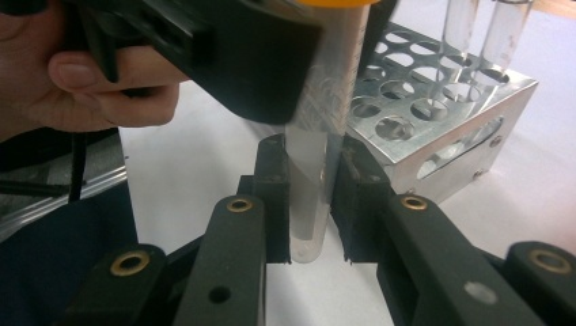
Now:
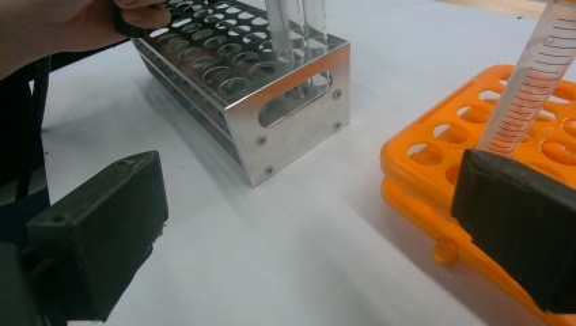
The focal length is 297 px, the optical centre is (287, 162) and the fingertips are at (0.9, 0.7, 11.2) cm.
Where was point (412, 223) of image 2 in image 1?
out of view
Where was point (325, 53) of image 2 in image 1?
[507, 97]
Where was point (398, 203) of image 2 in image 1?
out of view
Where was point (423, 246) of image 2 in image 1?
out of view
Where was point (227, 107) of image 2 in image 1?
[395, 162]
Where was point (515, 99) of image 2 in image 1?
out of view
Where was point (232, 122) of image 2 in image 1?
[395, 176]
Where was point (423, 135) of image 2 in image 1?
out of view
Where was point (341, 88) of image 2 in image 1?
[503, 135]
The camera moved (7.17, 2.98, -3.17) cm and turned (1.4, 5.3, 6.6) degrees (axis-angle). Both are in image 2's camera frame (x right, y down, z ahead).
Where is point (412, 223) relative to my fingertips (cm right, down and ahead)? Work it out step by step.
Same point in image 1: out of view, so can't triangulate
Estimated depth ~ 16.9 cm
Right of the camera = (x - centre x) * depth / focal length = (412 - 287) * 16.9 / 297 = 7.1 cm
Down from the camera = (y - centre y) * depth / focal length = (223 - 162) * 16.9 / 297 = 3.5 cm
Offset = (right, down, depth) - fingertips = (7.1, 3.5, 16.9) - (0.9, 0.7, 11.2) = (6.2, 2.8, 5.7) cm
Would closing now pinch that exact spot? no
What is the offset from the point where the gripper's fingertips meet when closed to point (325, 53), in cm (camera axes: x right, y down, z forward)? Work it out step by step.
Same point in image 1: (507, 97)
Lens distortion: small
Corrected for the turn = (507, 97) rotated by (-1.4, -5.3, -6.6) degrees = (458, 86)
Parallax in x = 458 - 325 = 133 px
Pixels from centre = 458 - 287 = 171 px
Depth = (focal length * move right - pixels from centre * move ahead) / parallax = (297 * 7.17 - 171 * (-3.17)) / 133 = (2129.49 - (-542.07)) / 133 = 2671.56 / 133 = 20.1 cm
Right of the camera = (x - centre x) * depth / focal length = (325 - 287) * 20.1 / 297 = 2.6 cm
Down from the camera = (y - centre y) * depth / focal length = (53 - 162) * 20.1 / 297 = -7.4 cm
Offset = (right, down, depth) - fingertips = (2.6, -7.4, 20.1) - (0.9, 0.7, 11.2) = (1.7, -8.1, 8.9) cm
Would closing now pinch that exact spot? no
